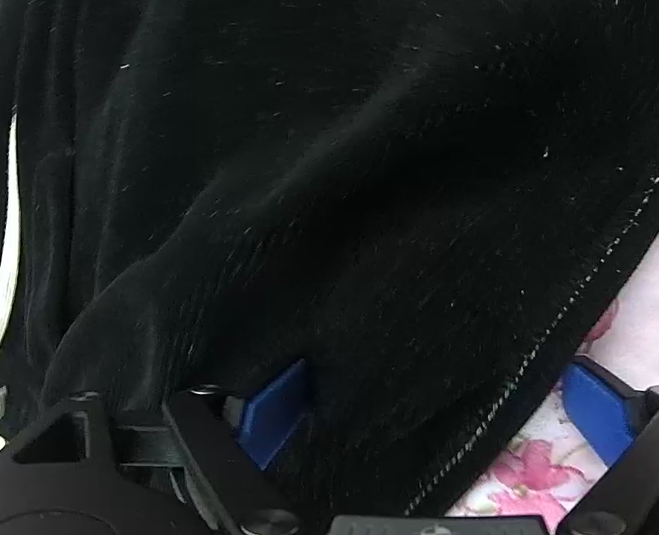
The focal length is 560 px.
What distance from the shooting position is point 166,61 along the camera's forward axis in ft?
0.55

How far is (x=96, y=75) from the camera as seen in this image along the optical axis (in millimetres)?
210

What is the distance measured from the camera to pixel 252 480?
0.08 meters

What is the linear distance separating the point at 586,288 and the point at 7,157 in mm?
286

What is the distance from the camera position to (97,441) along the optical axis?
84 mm

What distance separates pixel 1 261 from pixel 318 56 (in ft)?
0.73

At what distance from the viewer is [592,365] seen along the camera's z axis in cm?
12.0

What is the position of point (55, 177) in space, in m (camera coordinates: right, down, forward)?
(-0.129, -0.039, 0.232)

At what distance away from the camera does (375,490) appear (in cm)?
14.4

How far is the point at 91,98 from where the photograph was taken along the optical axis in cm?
21.3

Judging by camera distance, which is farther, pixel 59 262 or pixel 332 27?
pixel 59 262

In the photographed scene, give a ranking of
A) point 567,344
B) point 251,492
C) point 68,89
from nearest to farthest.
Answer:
1. point 251,492
2. point 567,344
3. point 68,89

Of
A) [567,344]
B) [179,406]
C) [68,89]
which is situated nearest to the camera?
[179,406]

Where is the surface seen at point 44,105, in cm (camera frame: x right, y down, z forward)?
(-14.2, -7.4, 23.6)

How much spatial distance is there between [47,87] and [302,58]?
15.6 cm

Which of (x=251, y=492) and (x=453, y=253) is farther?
(x=453, y=253)

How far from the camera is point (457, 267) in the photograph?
0.13m

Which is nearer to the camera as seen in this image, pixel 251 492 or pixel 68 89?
pixel 251 492

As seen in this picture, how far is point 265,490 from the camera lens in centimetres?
7.4

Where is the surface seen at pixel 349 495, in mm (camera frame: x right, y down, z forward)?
(4, 64, 146)

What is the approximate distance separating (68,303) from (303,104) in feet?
0.52

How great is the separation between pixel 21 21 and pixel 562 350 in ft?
0.97

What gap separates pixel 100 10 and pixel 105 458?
0.642 feet
